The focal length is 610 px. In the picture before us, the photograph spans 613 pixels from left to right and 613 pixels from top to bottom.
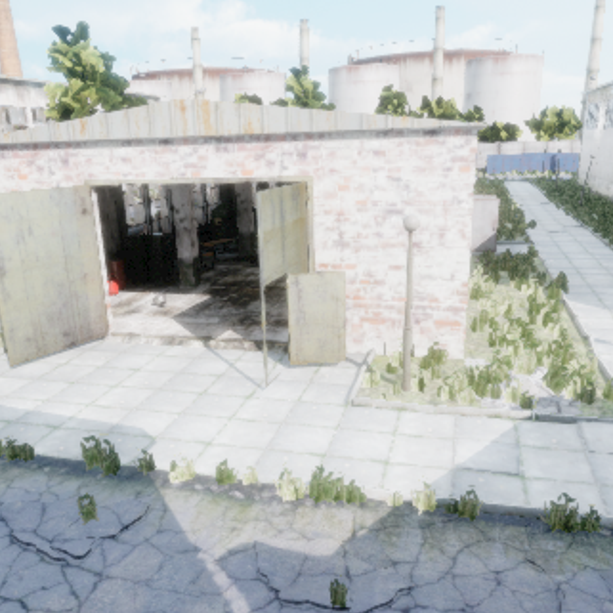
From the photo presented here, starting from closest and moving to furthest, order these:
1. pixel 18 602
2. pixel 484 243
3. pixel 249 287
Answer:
pixel 18 602 < pixel 249 287 < pixel 484 243

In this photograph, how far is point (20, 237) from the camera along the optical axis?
13.7m

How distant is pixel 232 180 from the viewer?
46.5 feet

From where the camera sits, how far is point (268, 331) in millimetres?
16043

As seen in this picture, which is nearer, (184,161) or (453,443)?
(453,443)

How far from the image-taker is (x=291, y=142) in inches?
537

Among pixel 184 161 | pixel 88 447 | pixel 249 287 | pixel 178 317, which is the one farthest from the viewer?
pixel 249 287

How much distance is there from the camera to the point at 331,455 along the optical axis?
9.75 metres

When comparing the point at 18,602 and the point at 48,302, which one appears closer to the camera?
the point at 18,602

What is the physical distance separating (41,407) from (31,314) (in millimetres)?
3169

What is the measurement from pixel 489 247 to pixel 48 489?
71.0 ft

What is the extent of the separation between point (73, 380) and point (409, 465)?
7729mm

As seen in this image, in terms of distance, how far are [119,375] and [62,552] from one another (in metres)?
6.29

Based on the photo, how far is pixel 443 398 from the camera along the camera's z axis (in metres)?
11.7

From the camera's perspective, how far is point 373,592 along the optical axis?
664 centimetres

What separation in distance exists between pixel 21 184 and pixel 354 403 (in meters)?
10.3

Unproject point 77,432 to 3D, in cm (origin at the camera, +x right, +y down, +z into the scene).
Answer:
(-412, 228, 1072)

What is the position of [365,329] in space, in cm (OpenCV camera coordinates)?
(137, 57, 1431)

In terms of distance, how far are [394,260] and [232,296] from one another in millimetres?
7481

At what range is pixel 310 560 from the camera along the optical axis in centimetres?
723

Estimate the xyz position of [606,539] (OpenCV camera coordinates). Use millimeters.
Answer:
(3681, 2883, 7464)

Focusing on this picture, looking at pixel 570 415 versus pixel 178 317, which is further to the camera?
pixel 178 317

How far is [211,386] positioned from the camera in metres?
12.7
